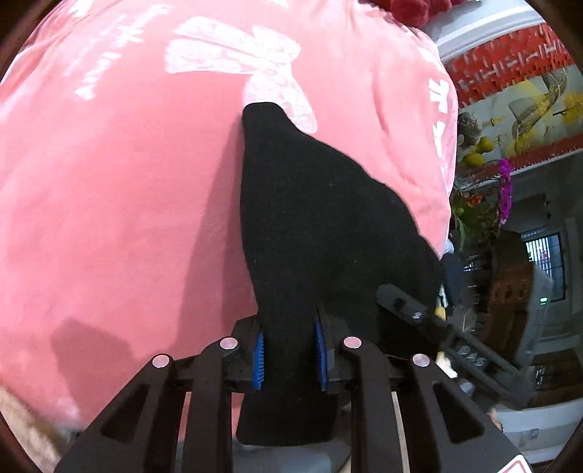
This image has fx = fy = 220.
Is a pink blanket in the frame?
Yes
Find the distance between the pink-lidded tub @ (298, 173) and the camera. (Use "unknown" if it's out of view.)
unknown
